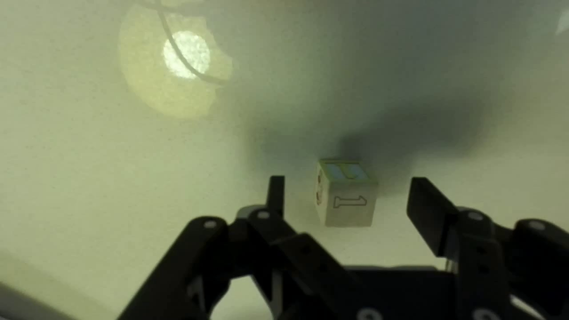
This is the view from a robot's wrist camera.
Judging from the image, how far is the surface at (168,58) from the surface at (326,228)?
144 millimetres
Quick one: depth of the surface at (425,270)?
96 millimetres
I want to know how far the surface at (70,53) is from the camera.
163 millimetres
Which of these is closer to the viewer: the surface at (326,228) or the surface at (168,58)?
the surface at (168,58)
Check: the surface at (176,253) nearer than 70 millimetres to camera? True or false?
false
